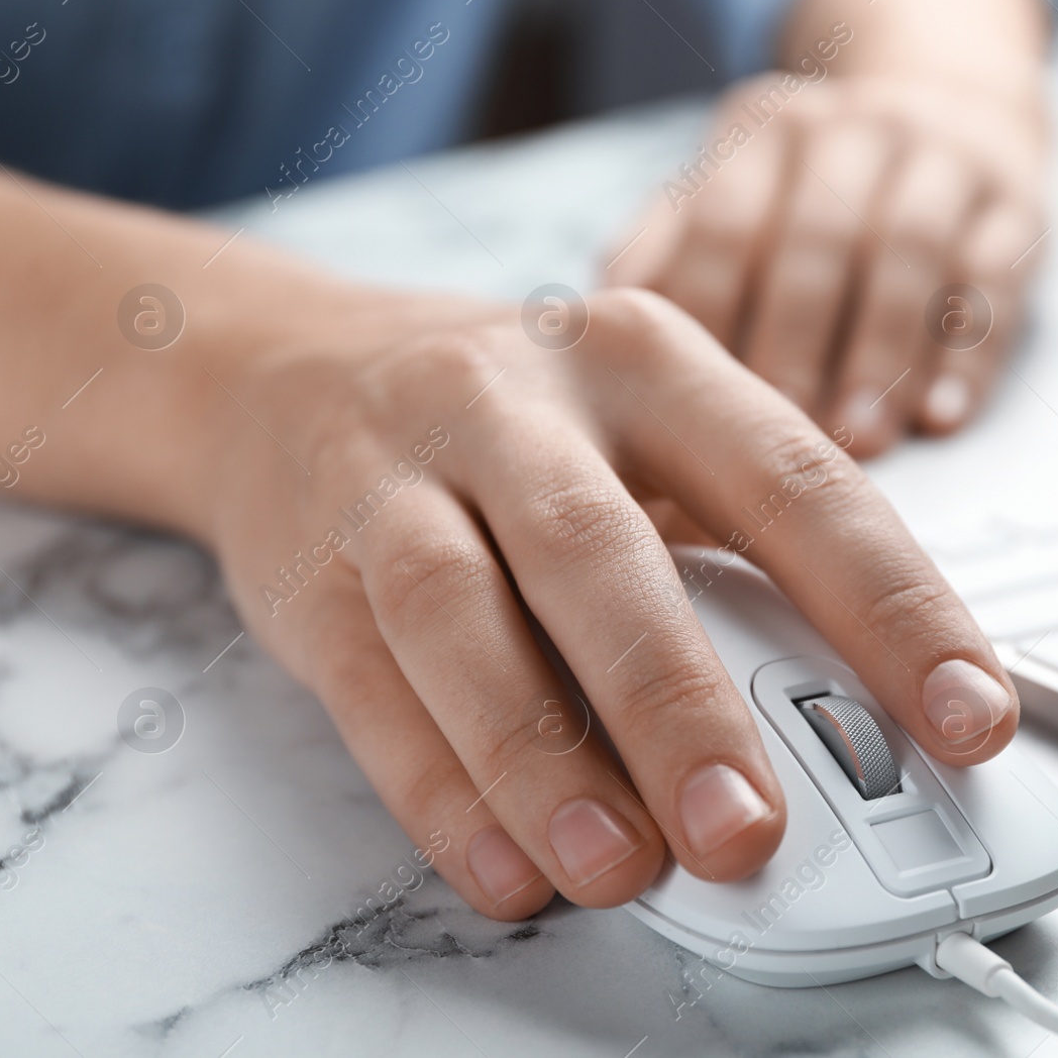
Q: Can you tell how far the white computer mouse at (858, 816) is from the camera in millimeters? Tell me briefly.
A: 303 mm.
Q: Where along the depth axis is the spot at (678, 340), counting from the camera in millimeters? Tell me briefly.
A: 385 mm or so.
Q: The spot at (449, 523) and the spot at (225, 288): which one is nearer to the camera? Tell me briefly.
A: The spot at (449, 523) sits closer.
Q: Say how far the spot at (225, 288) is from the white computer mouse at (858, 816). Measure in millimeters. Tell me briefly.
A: The distance is about 236 mm.
